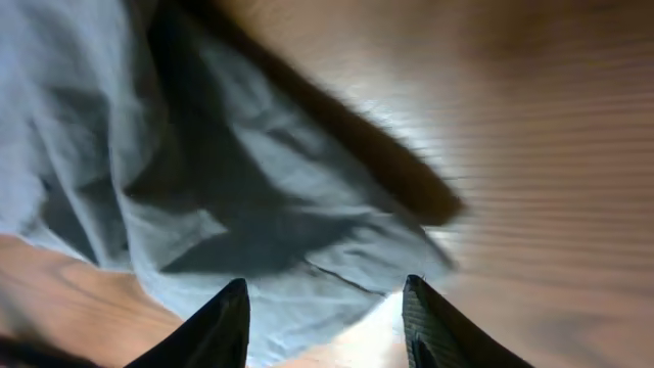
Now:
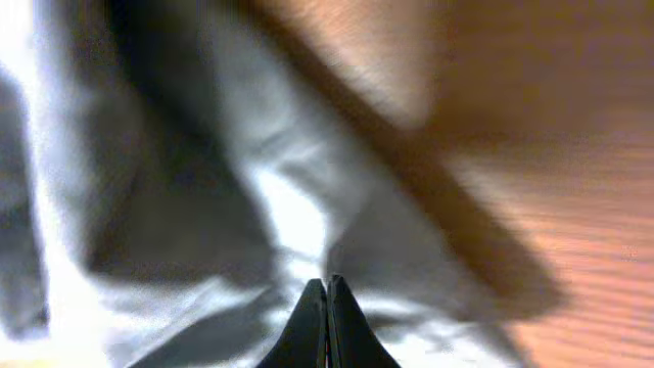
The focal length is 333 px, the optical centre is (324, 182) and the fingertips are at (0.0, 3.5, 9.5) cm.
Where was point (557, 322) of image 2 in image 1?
[460, 226]
